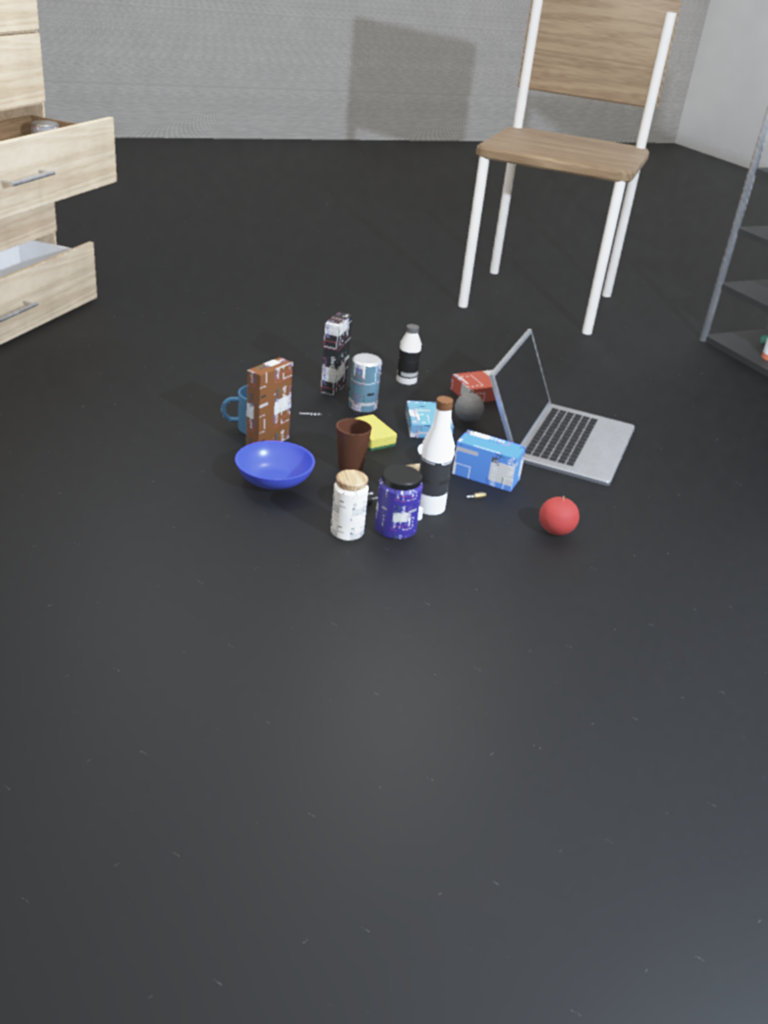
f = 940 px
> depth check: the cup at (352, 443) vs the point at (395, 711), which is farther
cup at (352, 443)
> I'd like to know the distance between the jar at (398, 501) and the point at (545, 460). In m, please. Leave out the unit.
0.48
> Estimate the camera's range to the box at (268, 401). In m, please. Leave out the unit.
1.92
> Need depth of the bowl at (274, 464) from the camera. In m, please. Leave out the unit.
1.91
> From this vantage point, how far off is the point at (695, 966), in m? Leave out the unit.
1.06
